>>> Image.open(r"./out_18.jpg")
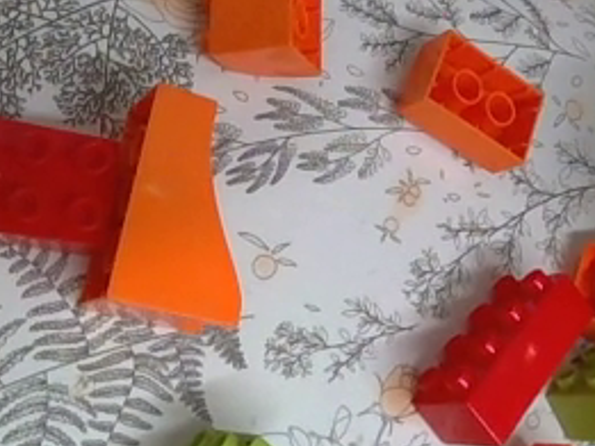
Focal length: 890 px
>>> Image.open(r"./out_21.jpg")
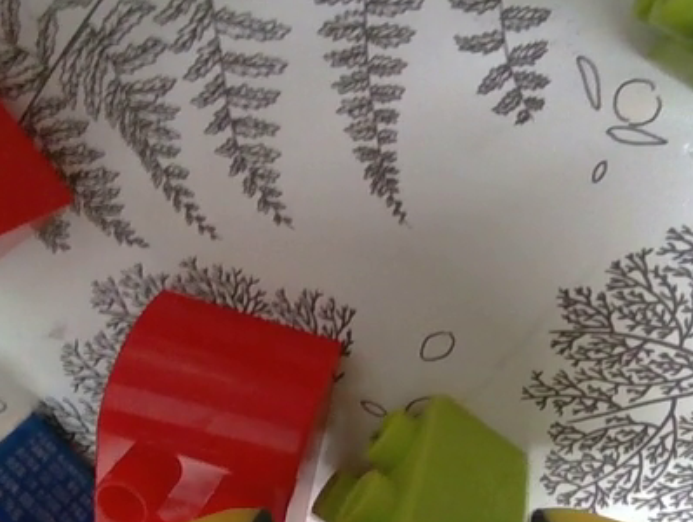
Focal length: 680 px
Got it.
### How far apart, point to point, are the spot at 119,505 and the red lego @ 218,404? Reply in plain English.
~2.3 cm

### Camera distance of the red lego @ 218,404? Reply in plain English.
About 10.3 cm from the camera.

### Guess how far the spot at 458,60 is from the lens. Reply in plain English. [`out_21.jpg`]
That's 9.0 cm.

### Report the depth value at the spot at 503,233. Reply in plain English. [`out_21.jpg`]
About 9.6 cm from the camera.

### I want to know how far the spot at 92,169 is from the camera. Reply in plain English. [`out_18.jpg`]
It's about 25.2 cm away.

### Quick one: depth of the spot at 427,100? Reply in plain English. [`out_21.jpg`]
Maybe 9.3 cm.

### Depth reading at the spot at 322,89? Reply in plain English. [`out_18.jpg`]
Roughly 31.6 cm from the viewpoint.

